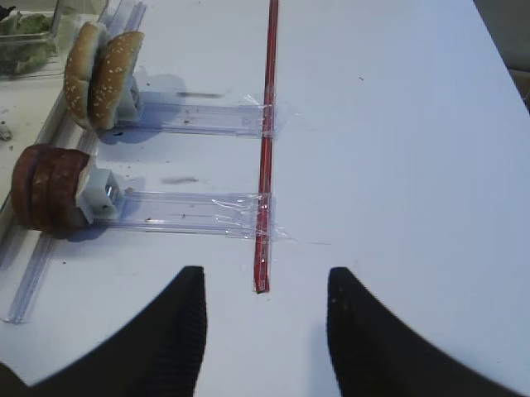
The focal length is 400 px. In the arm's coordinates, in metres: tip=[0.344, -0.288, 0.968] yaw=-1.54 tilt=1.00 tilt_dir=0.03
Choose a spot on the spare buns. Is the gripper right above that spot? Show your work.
Spare buns: at (98, 74)
Where the gripper would land: (266, 379)
Error right in the picture: about -0.133 m
Error up in the picture: about 0.213 m
Picture right, in the arm's axes = (cos(yaw), sin(yaw)) = (cos(-1.54), sin(-1.54)) = (0.031, -1.000)
Picture up, in the arm's axes = (-sin(yaw), cos(yaw)) = (1.000, 0.031)
Move = error right * picture right + error up * picture up = -0.133 * (0.031, -1.000) + 0.213 * (1.000, 0.031) = (0.209, 0.140) m
New position = tip + move = (0.344, -0.288) + (0.209, 0.140) = (0.553, -0.148) m
Distance to move = sqrt(0.209^2 + 0.140^2) = 0.252 m
Lined up (within 0.02 m)? 0.252 >= 0.02, so no
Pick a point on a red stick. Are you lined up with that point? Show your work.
Red stick: at (267, 148)
Where the gripper would land: (266, 379)
Error right in the picture: about 0.002 m
Error up in the picture: about 0.194 m
Picture right, in the arm's axes = (cos(yaw), sin(yaw)) = (cos(-1.54), sin(-1.54)) = (0.031, -1.000)
Picture up, in the arm's axes = (-sin(yaw), cos(yaw)) = (1.000, 0.031)
Move = error right * picture right + error up * picture up = 0.002 * (0.031, -1.000) + 0.194 * (1.000, 0.031) = (0.194, 0.004) m
New position = tip + move = (0.344, -0.288) + (0.194, 0.004) = (0.538, -0.284) m
Distance to move = sqrt(0.194^2 + 0.004^2) = 0.194 m
Lined up (within 0.02 m)? 0.194 >= 0.02, so no
